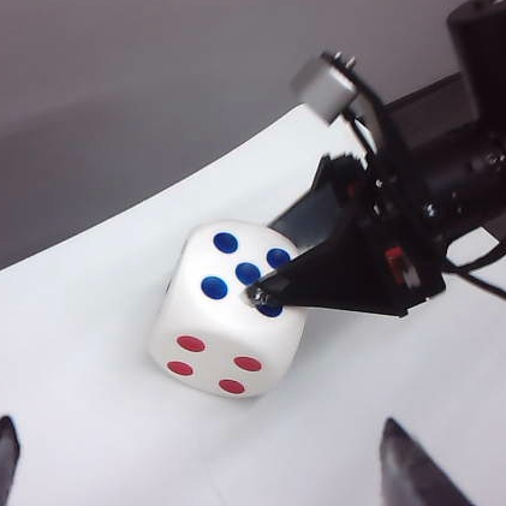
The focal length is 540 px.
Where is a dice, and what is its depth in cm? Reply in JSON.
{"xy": [227, 346], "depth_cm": 29.6}
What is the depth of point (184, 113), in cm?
104.2
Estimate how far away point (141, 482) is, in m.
0.304
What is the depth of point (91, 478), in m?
0.297
